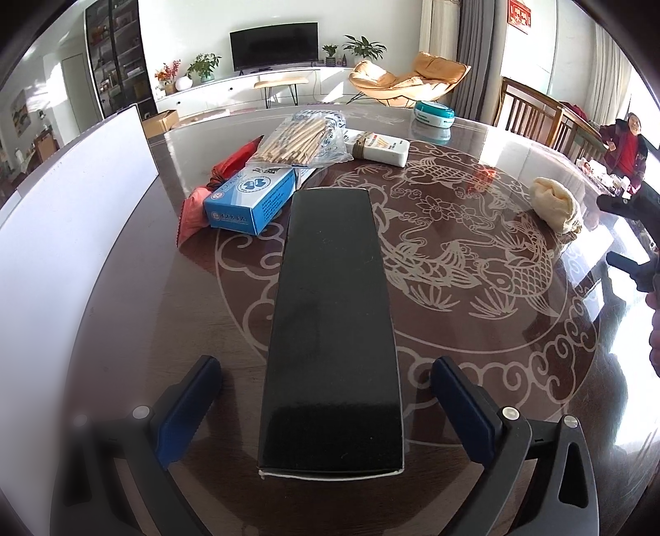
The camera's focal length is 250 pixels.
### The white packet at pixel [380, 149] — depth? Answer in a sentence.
The camera sees the white packet at pixel [380, 149] at a depth of 21.7 centimeters.

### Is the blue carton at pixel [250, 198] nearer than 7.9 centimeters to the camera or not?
Nope

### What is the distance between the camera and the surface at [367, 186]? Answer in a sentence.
Looking through the camera, the surface at [367, 186] is about 19.9 centimeters away.

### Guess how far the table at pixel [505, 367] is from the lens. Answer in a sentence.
Relative to the camera, the table at pixel [505, 367] sits at a depth of 10.5 centimeters.

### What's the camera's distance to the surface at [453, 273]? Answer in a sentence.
The picture puts the surface at [453, 273] at a depth of 14.2 centimeters.

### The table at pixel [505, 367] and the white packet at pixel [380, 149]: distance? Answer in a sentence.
The vector from the table at pixel [505, 367] to the white packet at pixel [380, 149] has a length of 21.4 centimeters.

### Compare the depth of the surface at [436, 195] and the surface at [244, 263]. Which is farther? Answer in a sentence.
Of the surface at [436, 195] and the surface at [244, 263], the more distant from the viewpoint is the surface at [436, 195].

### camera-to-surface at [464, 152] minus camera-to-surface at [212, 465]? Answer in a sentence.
The camera's distance to the surface at [464, 152] is greater than its distance to the surface at [212, 465] by 18.9 centimeters.

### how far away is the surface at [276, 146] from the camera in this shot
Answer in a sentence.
Looking through the camera, the surface at [276, 146] is about 16.2 centimeters away.

